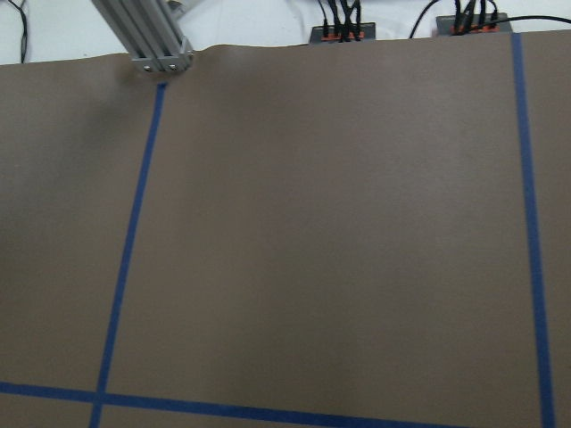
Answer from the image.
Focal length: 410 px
depth from camera for the spot at x=70, y=313
Use inches. Answer in JSON.
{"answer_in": 16.8}
Camera-to-spot at x=121, y=151 range? Use inches. Answer in JSON.
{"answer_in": 19.0}
Can you tell how far the spot at x=367, y=168 is from the camera? Use inches. Answer in JSON.
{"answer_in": 16.7}
6.7 inches: is the spot at x=396, y=177 farther than that from the camera? Answer in JSON.
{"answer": true}
